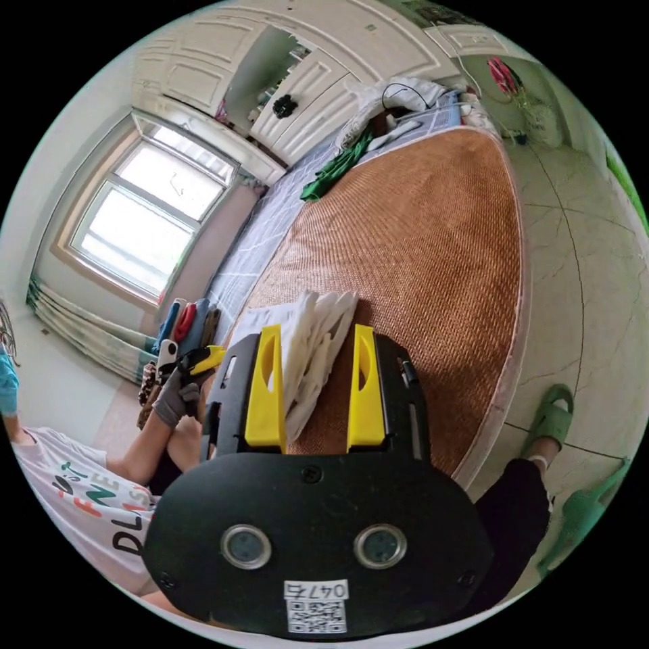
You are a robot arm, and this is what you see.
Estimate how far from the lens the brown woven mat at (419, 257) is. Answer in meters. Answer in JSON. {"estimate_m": 0.25}
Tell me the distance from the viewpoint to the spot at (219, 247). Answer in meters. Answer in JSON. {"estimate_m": 2.21}
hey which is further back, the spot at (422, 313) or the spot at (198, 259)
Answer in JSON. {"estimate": "spot at (198, 259)"}
